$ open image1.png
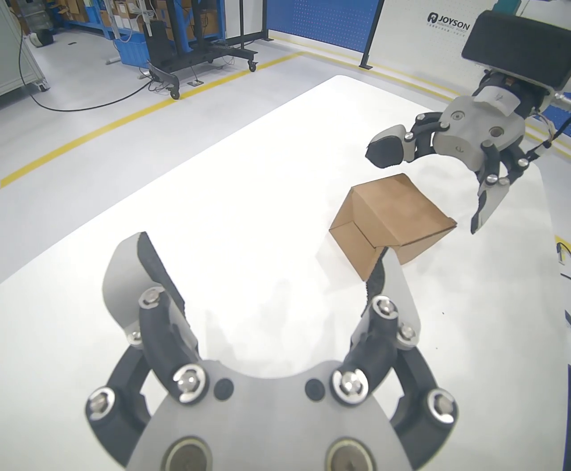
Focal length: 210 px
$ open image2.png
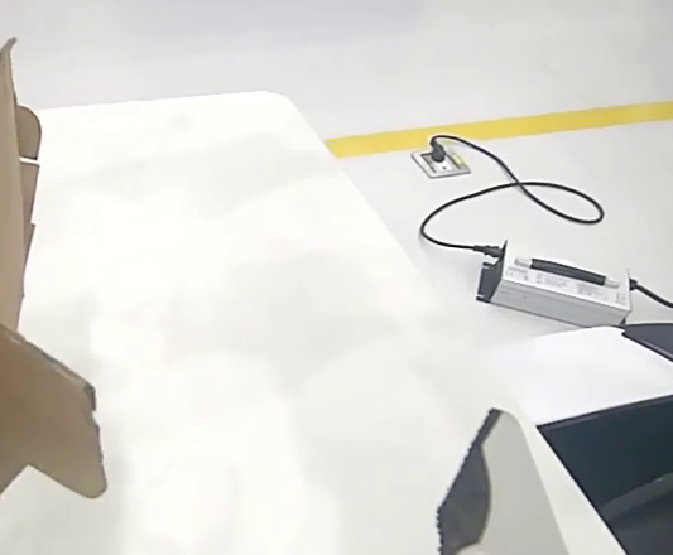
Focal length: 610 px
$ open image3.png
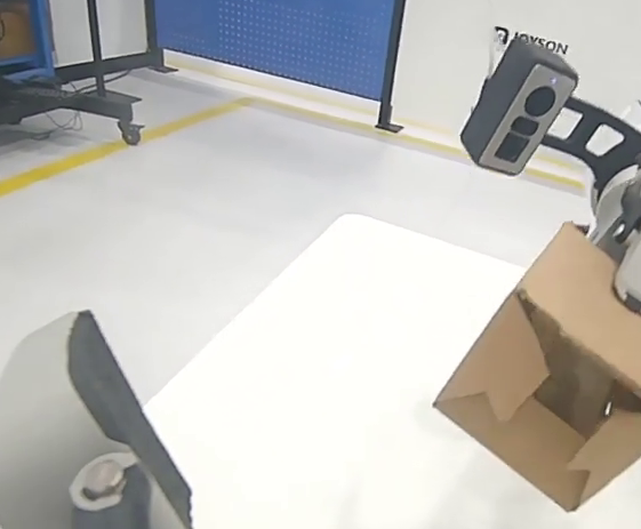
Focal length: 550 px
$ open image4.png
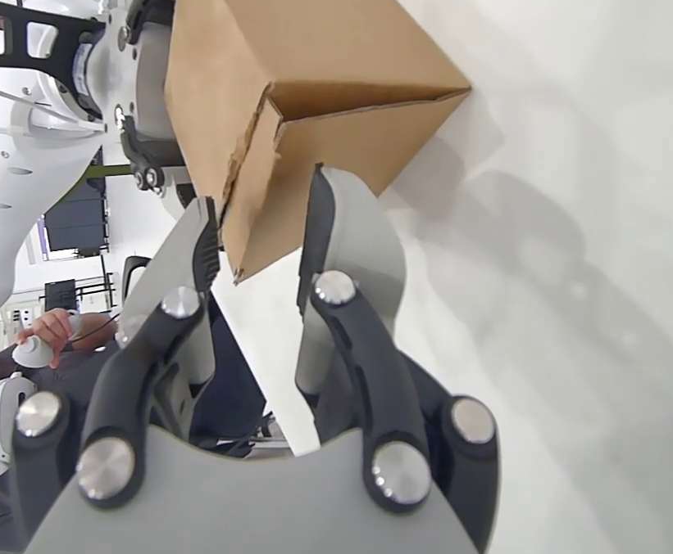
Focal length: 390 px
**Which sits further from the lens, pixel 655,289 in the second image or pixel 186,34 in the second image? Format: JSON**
{"value": "pixel 186,34 in the second image"}

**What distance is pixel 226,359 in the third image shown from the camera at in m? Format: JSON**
{"value_m": 0.50}

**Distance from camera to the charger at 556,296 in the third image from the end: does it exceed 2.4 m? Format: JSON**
{"value": false}

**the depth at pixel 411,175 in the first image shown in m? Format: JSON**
{"value_m": 0.38}

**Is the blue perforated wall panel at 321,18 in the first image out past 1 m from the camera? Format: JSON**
{"value": true}

